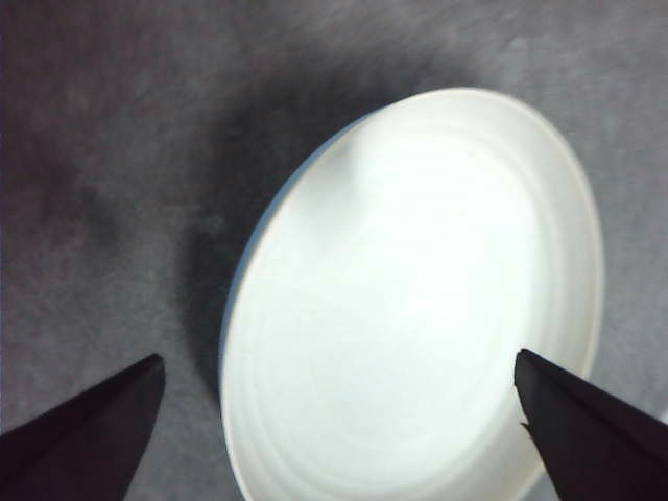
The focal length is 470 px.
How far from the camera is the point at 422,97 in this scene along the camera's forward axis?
0.177 meters

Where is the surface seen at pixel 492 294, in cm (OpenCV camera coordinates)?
(7.7, 2.3, 24.4)

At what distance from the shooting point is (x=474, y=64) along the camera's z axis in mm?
230

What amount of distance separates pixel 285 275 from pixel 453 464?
0.140 meters

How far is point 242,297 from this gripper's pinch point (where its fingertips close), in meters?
0.053

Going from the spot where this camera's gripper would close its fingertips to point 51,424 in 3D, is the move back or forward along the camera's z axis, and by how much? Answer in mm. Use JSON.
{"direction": "back", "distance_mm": 36}

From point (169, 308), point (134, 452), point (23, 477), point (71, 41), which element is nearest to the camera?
point (23, 477)

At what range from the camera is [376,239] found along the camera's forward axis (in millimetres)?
205

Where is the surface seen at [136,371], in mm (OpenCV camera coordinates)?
(-48, 28, 110)

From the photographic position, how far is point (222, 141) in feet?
0.589

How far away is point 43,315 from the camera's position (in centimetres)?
16.1

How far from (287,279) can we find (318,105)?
72mm

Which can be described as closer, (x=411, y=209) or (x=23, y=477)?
(x=23, y=477)

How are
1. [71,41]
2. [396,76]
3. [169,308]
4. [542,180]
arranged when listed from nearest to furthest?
[71,41], [169,308], [396,76], [542,180]

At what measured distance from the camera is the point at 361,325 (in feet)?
0.693

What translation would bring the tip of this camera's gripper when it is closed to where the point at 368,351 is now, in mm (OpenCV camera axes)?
(11, 16, 92)

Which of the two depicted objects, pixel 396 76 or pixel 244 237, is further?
pixel 396 76

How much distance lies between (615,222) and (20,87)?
0.313 meters

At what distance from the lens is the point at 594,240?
24.5 centimetres

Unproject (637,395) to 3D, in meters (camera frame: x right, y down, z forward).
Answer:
(0.210, 0.102, 0.338)

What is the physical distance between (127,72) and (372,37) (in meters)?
0.099

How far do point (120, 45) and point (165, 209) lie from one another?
0.185 ft

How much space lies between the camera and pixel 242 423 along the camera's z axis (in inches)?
6.93

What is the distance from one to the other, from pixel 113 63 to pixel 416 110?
0.109 metres

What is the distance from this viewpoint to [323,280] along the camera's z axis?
7.81 inches

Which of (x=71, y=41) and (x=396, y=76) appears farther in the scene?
(x=396, y=76)

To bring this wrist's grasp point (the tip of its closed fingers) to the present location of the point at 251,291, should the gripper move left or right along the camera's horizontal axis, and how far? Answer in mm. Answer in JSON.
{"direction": "left", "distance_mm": 34}
